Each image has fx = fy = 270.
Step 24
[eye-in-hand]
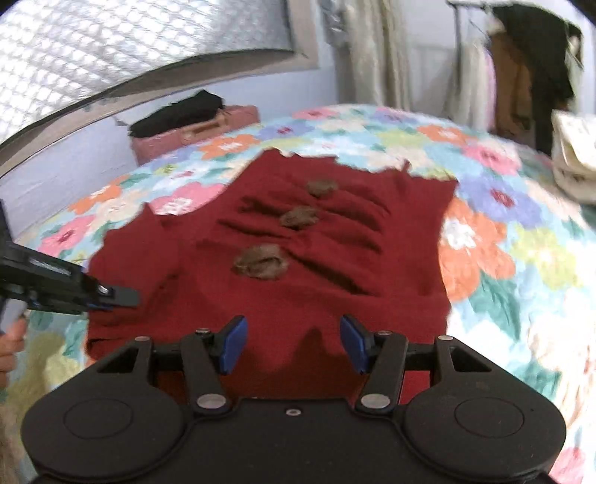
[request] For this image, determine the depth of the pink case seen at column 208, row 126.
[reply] 789mm
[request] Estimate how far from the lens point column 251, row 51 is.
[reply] 907mm
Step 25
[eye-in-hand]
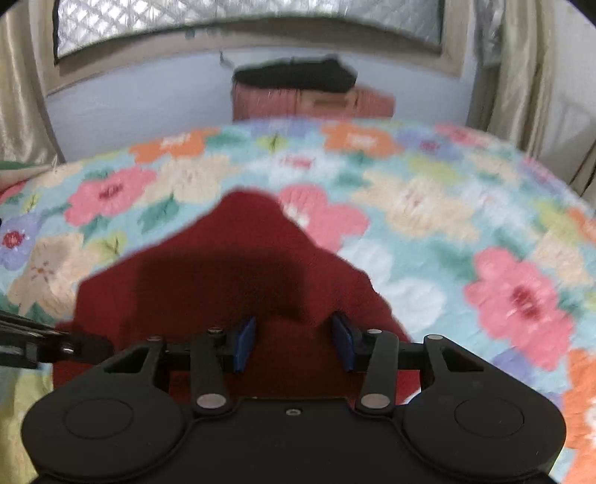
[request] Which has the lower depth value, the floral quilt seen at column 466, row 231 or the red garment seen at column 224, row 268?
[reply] The red garment
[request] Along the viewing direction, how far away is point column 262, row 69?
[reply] 609mm
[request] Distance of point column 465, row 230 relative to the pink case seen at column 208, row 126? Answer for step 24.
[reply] 794mm
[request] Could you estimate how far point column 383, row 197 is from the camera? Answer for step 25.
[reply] 332mm
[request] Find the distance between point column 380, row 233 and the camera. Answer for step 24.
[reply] 276mm
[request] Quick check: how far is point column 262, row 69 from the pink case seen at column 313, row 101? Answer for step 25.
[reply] 174mm
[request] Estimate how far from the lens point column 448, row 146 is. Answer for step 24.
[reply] 529mm
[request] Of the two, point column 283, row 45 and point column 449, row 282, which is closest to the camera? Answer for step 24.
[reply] Point column 449, row 282
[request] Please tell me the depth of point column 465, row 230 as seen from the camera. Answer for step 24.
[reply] 291mm
